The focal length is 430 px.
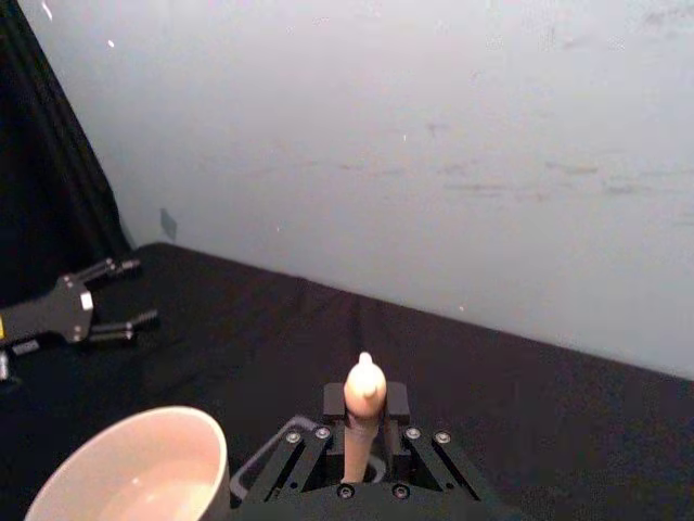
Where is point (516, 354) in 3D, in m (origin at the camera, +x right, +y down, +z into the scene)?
(0.171, 0.093, 0.423)

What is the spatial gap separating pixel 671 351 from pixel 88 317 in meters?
0.518

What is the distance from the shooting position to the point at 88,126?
869mm

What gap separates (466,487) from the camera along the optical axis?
0.378 feet

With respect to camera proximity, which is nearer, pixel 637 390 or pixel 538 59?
pixel 538 59

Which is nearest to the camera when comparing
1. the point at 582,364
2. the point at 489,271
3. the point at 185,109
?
the point at 582,364

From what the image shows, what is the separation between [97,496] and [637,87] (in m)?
0.493

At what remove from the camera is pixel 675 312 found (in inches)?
13.87

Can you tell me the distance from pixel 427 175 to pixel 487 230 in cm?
8.2

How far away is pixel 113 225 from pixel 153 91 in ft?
1.385

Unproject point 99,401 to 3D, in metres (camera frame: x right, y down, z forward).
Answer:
(-0.273, 0.156, 0.471)

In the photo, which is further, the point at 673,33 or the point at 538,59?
the point at 538,59

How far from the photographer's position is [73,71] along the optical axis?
2.625 feet

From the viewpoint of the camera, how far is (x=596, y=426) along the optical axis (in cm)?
34.0

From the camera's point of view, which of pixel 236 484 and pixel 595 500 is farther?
pixel 595 500

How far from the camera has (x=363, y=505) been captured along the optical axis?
9.4 cm

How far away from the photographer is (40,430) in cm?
44.3

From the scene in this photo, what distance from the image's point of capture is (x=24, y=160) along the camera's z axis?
0.863 meters

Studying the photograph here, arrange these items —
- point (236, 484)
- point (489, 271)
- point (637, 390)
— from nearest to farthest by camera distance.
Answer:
point (236, 484) < point (637, 390) < point (489, 271)

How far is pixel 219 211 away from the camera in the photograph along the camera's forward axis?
0.713 m

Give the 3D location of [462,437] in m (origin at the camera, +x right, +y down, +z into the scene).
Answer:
(0.098, 0.147, 0.353)

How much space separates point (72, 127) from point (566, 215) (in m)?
0.942

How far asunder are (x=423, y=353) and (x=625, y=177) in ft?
0.797
